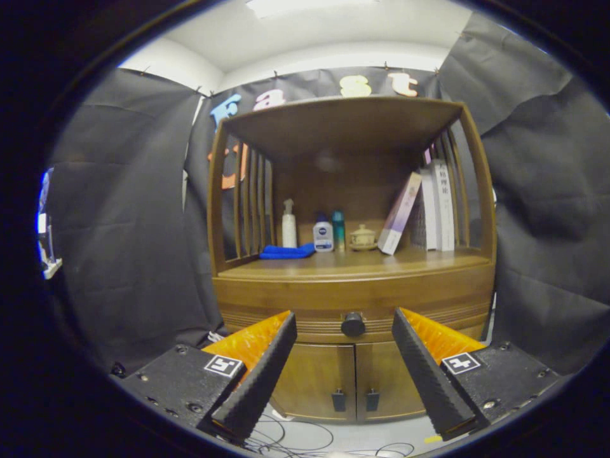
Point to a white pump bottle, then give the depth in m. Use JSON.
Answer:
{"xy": [289, 224], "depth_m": 0.645}

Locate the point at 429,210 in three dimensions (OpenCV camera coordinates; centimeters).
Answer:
(31.0, -5.7, 44.7)

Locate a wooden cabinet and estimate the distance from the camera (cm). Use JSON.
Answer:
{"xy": [352, 299], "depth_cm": 30.4}

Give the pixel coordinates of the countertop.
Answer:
(351, 262)

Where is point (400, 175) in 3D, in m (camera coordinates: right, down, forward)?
(0.316, -0.211, 0.618)

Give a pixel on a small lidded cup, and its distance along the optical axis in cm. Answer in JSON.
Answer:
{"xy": [363, 237], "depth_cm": 56.4}

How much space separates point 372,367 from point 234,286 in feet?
1.029

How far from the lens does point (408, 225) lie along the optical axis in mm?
609

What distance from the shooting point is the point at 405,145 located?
54.0cm

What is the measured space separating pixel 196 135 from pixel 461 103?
146.6 centimetres

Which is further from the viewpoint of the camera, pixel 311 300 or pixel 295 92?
pixel 295 92

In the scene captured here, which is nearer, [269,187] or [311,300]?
[311,300]

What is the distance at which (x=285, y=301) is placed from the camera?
1.085 ft

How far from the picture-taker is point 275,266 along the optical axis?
0.434 metres

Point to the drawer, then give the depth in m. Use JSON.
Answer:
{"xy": [313, 306], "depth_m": 0.319}

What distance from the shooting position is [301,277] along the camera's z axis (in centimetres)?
33.8

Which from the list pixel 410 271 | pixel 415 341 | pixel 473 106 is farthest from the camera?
pixel 473 106

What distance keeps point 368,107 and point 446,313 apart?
49.7 cm

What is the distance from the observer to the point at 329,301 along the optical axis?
31.3 cm

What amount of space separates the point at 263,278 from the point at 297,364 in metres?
0.214

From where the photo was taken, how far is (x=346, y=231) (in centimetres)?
65.2

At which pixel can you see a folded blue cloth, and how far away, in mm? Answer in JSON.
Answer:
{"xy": [286, 252], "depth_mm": 547}

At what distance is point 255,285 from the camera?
0.345 m
